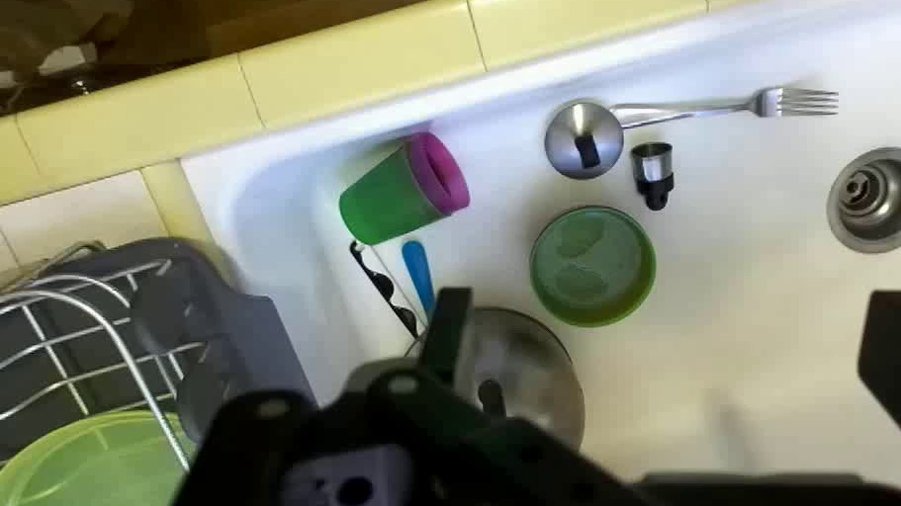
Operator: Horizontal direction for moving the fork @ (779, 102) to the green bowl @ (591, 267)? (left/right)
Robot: left
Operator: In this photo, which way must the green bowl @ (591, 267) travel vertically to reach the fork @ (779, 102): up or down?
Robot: up
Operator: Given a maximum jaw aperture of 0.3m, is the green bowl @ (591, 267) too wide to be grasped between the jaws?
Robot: no
